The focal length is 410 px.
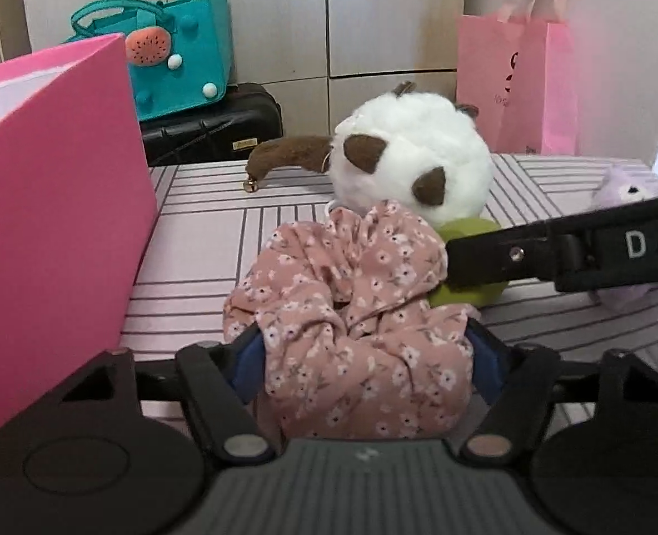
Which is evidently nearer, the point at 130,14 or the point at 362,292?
the point at 362,292

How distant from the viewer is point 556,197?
25.1cm

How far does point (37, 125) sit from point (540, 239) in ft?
0.514

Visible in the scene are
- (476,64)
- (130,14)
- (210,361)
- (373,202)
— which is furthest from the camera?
(476,64)

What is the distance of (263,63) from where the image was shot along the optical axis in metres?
0.850

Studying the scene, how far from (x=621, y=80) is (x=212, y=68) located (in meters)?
0.679

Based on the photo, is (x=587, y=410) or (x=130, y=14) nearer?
(x=587, y=410)

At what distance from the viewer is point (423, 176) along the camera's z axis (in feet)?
0.573

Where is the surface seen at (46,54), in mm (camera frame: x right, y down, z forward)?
(-163, -112, 169)

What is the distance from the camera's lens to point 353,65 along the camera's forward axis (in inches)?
35.45

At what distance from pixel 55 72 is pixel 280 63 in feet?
2.533

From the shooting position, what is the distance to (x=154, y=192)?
0.778ft

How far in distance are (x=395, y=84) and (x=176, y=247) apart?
89.3 cm

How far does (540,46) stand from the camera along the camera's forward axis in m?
0.511

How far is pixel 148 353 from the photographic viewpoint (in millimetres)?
166

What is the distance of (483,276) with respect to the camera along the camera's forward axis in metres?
0.127

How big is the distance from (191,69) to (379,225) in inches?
25.79

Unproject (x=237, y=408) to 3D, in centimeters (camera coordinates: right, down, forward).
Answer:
(-1.8, 2.8, 7.7)

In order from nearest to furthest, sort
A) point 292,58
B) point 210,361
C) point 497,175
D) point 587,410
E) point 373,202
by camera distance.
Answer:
point 210,361 < point 587,410 < point 373,202 < point 497,175 < point 292,58

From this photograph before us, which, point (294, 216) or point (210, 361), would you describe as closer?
point (210, 361)

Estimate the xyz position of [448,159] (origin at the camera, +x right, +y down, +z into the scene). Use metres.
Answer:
(0.054, -0.049, 0.178)

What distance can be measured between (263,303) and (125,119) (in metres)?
0.129

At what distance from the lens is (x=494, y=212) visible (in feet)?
0.778
